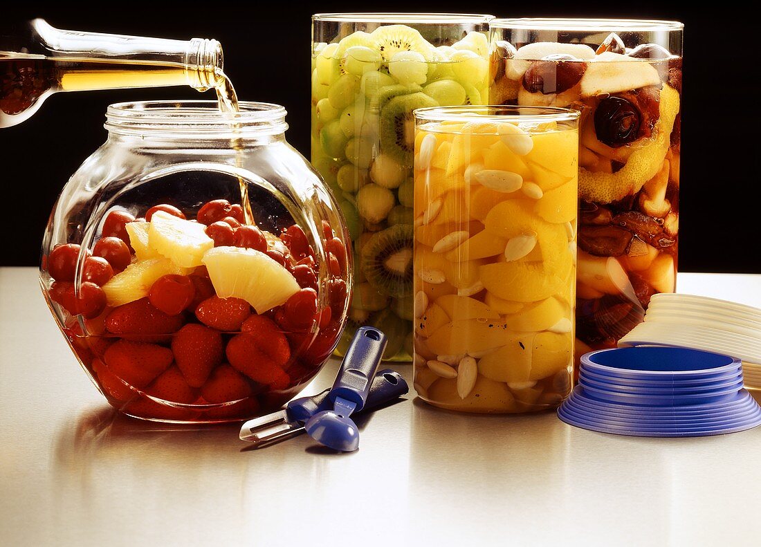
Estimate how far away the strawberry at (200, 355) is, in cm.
113.8
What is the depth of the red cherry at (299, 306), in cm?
115.6
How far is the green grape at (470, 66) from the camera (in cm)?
127.8
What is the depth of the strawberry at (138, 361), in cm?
114.7
